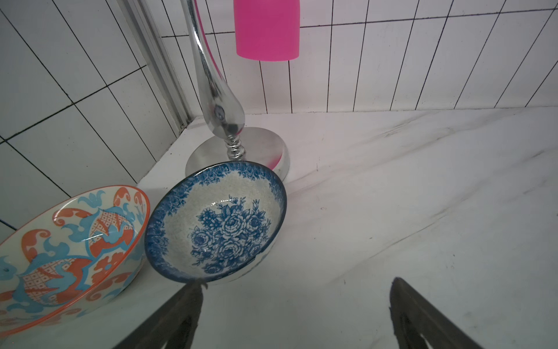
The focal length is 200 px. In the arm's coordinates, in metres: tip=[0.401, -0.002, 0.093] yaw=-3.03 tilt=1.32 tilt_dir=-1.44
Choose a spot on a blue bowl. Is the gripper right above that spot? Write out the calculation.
Blue bowl: pixel (215, 223)
Where the gripper would land: (292, 331)
Offset right in the image ~ -0.079 m
Offset up in the image ~ 0.086 m
Image right, in the arm's axes = (cos(yaw), sin(yaw)) = (cos(-3.03), sin(-3.03)) = (-0.994, -0.111)
Image up, in the arm's axes = (-sin(yaw), cos(yaw)) = (0.111, -0.994)
Move = offset right * image right + offset up * image up = -0.079 * (-0.994, -0.111) + 0.086 * (0.111, -0.994) = (0.088, -0.077) m
New position = tip + move = (0.401, -0.002) + (0.088, -0.077) = (0.489, -0.079) m
Length of the move = sqrt(0.088**2 + (-0.077)**2) = 0.117 m
Lined up (within 0.02 m)? 0.117 >= 0.02, so no
